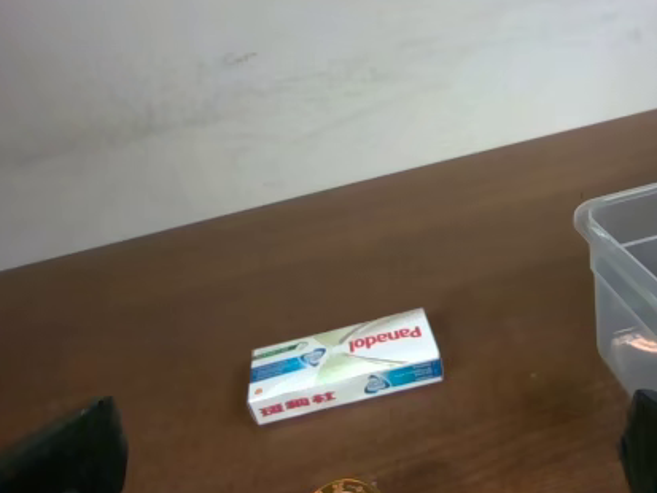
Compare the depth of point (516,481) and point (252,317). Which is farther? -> Point (252,317).
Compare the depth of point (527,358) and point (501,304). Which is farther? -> Point (501,304).
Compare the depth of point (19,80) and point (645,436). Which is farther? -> Point (19,80).
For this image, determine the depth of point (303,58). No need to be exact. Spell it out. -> Fifty-seven centimetres.
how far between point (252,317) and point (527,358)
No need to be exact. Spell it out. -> Twenty-three centimetres.
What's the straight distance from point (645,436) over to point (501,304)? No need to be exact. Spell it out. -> Thirty centimetres.
